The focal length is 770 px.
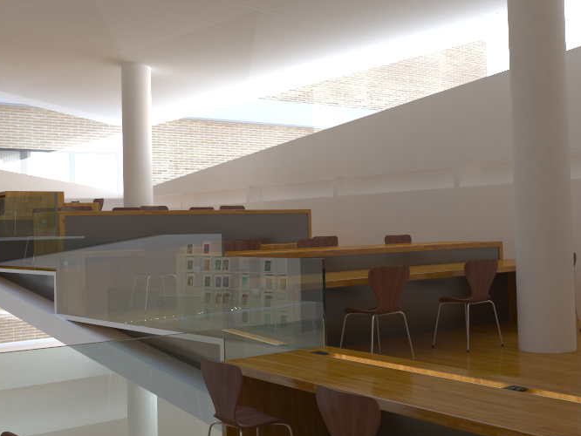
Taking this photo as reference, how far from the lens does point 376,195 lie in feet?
32.4

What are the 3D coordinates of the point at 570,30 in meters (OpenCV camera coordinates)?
(2.83, -1.90, 7.66)

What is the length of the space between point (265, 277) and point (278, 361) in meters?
1.06

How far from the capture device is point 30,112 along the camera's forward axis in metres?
15.0

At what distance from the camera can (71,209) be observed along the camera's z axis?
356 inches

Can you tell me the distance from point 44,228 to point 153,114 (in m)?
7.45

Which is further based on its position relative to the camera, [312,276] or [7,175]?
[7,175]

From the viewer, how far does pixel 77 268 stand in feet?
24.6

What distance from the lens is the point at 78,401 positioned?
407cm

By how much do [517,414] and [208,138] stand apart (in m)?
11.0

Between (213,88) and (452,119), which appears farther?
(213,88)

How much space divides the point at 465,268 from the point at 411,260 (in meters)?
1.09

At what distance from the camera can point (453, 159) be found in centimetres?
881

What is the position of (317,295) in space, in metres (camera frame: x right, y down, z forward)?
(0.17, 0.49, 4.92)

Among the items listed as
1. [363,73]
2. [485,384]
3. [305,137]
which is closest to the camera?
[485,384]

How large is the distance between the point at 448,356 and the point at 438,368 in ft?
5.74

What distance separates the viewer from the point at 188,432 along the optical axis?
438 centimetres

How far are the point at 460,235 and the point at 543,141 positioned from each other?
125 inches

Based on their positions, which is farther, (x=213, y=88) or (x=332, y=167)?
(x=213, y=88)

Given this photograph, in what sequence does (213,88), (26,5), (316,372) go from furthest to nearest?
(213,88)
(26,5)
(316,372)

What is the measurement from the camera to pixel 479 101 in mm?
8485

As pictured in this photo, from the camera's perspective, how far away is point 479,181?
8782 millimetres

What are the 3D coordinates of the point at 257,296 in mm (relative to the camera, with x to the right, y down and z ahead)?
(-225, 547, 5390)
